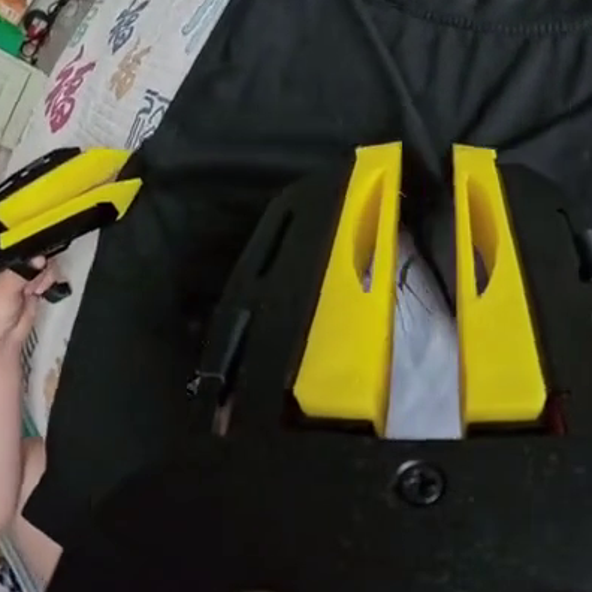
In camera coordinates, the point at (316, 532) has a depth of 5 cm.
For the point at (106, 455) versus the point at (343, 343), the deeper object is the point at (106, 455).
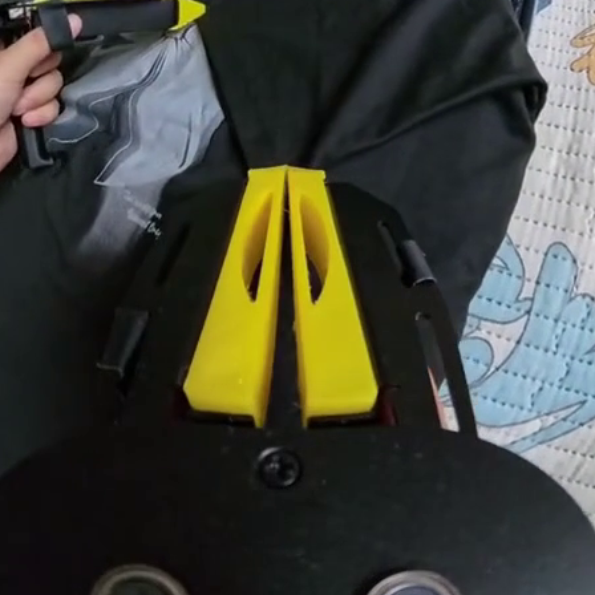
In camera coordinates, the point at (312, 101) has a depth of 22 cm.
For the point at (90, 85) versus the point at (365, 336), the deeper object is the point at (90, 85).
